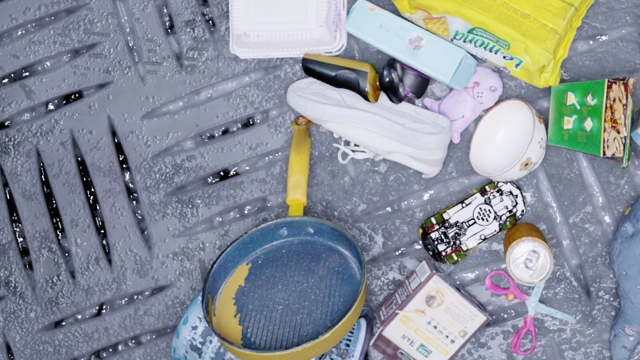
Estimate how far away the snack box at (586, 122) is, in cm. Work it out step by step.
Edge pixels: (622, 77), (622, 167)
Real size parallel to the image plane ≈ 11.8 cm
Apparent size = 167 - 77 = 90 px
Focal length ≈ 760 px
Depth = focal length × real size / apparent size = 760 × 11.8 / 90 = 99.6 cm
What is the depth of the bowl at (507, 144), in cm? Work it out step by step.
Edge pixels: (508, 98), (508, 181)
Real size parallel to the image plane ≈ 11.0 cm
Apparent size = 181 - 98 = 83 px
Depth = focal length × real size / apparent size = 760 × 11.0 / 83 = 100.7 cm
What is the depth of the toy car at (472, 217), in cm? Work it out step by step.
Edge pixels: (426, 251), (519, 188)
Real size parallel to the image plane ≈ 15.3 cm
Apparent size = √((519 - 426)² + (251 - 188)²) = 112 px
Depth = focal length × real size / apparent size = 760 × 15.3 / 112 = 103.8 cm
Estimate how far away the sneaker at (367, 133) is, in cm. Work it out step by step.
Edge pixels: (286, 101), (451, 138)
Real size parallel to the image plane ≈ 23.2 cm
Apparent size = √((451 - 286)² + (138 - 101)²) = 169 px
Depth = focal length × real size / apparent size = 760 × 23.2 / 169 = 104.3 cm
